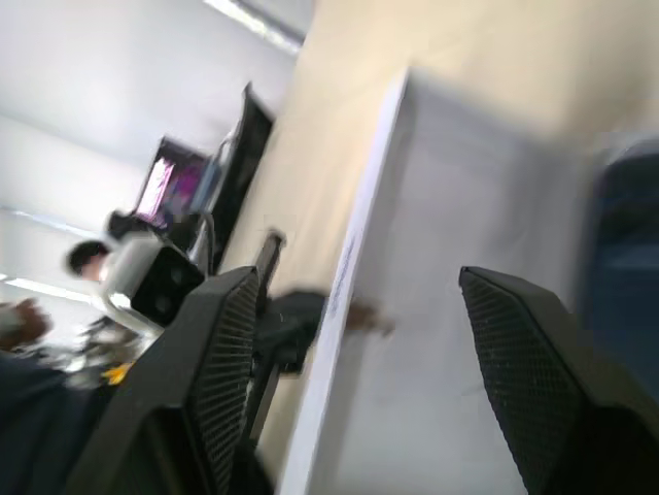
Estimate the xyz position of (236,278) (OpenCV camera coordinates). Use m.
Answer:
(-0.019, 0.007, 0.089)

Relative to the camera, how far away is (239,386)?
0.08m

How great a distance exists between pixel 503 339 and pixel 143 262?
0.18m

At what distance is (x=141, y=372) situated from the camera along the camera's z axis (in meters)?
0.06

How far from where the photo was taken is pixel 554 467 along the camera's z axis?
64 mm

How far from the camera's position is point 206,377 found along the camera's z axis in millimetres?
62

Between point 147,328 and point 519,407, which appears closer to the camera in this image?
point 519,407

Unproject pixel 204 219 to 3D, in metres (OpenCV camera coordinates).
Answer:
(-0.077, -0.018, 0.262)

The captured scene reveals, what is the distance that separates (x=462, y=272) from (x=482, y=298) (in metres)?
0.01

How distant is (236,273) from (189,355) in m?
0.03

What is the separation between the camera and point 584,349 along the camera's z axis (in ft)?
0.21

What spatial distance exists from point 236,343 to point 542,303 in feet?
0.19

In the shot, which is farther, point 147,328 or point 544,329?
point 147,328

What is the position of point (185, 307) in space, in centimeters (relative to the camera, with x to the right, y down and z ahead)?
(-2.6, 1.1, 7.5)

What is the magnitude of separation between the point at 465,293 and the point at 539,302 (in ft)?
0.09

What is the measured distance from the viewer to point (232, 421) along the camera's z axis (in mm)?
72

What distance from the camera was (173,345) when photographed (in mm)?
65

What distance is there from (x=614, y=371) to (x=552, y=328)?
0.035 ft

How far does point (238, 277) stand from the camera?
90 millimetres

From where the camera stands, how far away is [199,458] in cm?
6.1
